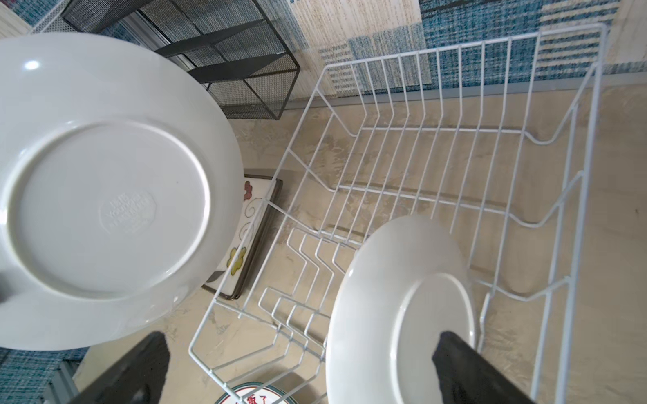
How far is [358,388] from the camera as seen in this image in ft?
0.64

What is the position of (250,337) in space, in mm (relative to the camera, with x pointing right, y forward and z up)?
(-117, 433, -200)

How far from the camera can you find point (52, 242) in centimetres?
14.2

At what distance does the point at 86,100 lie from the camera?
0.454 feet

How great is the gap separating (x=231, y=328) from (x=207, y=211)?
0.34m

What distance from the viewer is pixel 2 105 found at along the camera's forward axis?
121 mm

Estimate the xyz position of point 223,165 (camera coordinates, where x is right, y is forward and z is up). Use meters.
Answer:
(-0.074, 0.196, 0.025)

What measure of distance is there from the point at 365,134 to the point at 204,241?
1.266 ft

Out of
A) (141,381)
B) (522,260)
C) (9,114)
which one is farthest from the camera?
(522,260)

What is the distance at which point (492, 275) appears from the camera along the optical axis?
0.33m

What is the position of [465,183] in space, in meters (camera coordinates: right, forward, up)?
(0.192, 0.393, 0.024)

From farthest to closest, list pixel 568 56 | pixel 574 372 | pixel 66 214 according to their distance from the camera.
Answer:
pixel 568 56
pixel 574 372
pixel 66 214

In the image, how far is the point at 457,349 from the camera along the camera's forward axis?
0.286 ft

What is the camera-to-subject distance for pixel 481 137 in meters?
0.41

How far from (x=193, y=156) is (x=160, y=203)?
0.118ft

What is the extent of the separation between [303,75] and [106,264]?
54.8cm

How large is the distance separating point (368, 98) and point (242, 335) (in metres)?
0.47

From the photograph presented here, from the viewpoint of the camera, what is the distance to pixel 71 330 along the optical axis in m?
0.16

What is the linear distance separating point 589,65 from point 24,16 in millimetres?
972

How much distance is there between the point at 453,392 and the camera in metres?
0.09

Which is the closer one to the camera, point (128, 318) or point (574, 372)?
point (128, 318)

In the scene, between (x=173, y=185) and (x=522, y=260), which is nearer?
(x=173, y=185)

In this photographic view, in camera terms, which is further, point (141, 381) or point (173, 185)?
point (173, 185)
